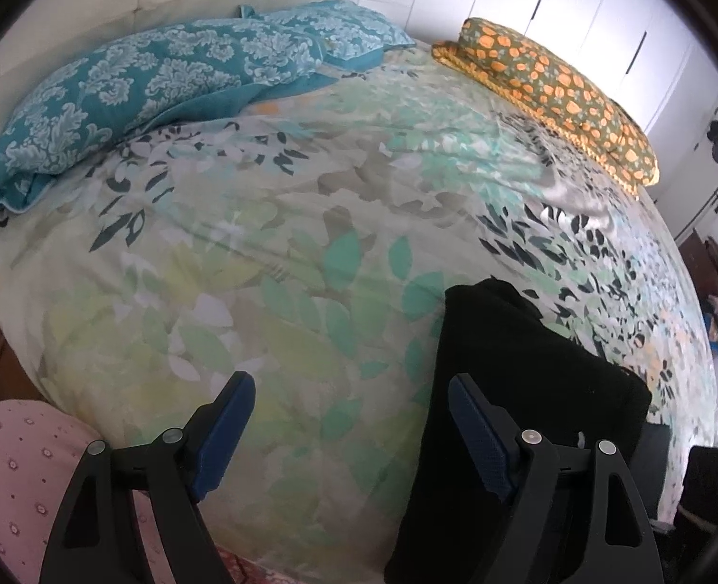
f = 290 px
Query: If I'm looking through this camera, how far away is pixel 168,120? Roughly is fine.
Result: 32 centimeters
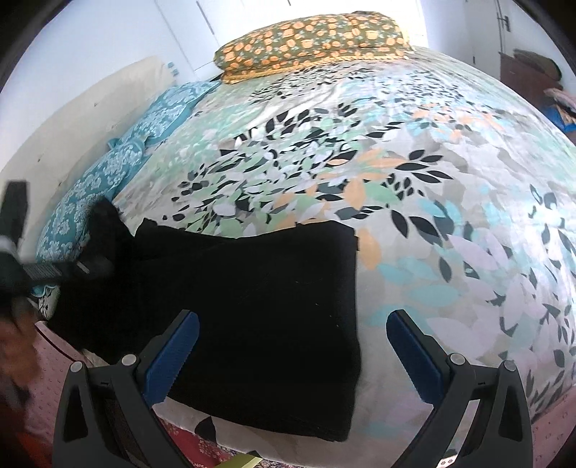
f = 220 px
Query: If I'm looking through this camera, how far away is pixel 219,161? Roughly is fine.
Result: 44 centimeters
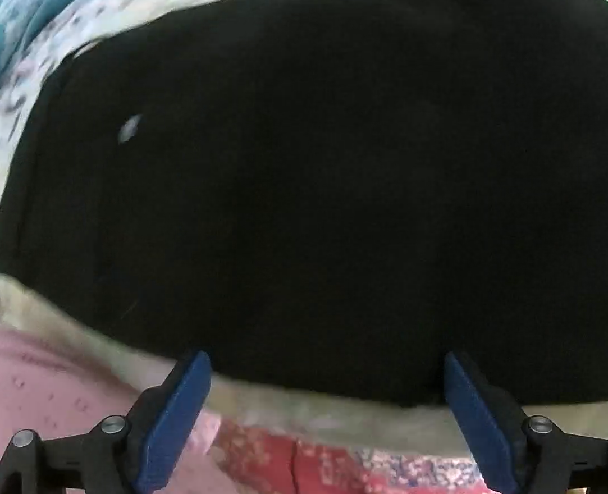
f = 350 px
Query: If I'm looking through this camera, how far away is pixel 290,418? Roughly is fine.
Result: 14 centimeters
